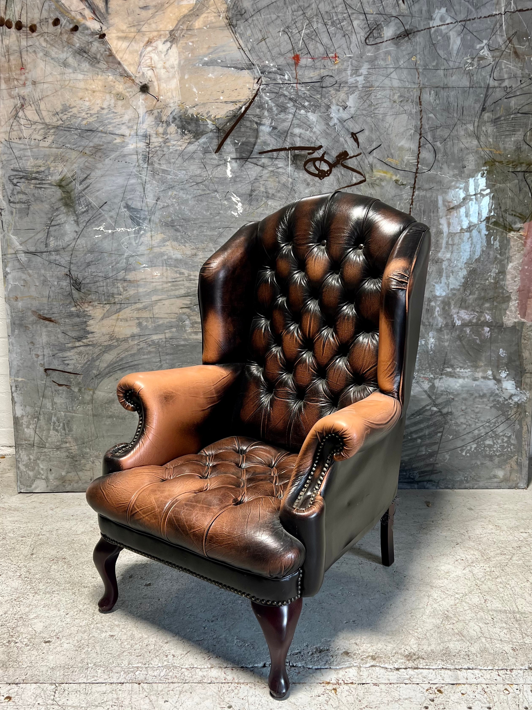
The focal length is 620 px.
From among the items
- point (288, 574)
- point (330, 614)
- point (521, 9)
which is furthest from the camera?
point (521, 9)

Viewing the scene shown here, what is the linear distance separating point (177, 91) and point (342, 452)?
165cm

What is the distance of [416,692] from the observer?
144 centimetres

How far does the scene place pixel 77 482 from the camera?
2.63 meters

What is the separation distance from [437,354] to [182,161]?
126 cm

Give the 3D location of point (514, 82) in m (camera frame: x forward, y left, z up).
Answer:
(2.36, -0.93, 1.01)

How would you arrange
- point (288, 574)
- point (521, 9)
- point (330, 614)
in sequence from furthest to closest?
point (521, 9)
point (330, 614)
point (288, 574)

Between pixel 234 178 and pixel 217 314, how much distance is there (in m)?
0.69

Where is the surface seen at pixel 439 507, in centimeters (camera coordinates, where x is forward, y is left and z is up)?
(244, -69, -60)

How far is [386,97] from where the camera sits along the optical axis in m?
2.37

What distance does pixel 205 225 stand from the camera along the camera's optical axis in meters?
2.47

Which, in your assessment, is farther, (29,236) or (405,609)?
(29,236)

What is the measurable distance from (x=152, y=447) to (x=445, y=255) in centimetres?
140

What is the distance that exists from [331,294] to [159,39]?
1251mm

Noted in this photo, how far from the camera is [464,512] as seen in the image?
2394mm

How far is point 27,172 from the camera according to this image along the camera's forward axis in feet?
8.04

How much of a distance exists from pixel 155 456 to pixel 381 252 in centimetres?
87

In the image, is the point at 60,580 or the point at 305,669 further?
the point at 60,580

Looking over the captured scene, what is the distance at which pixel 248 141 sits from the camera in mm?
2414

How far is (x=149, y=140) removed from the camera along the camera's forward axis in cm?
242

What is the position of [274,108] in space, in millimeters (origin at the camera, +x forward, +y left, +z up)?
(2394, -31, 932)

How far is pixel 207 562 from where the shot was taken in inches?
57.1

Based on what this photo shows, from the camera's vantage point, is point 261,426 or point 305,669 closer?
point 305,669
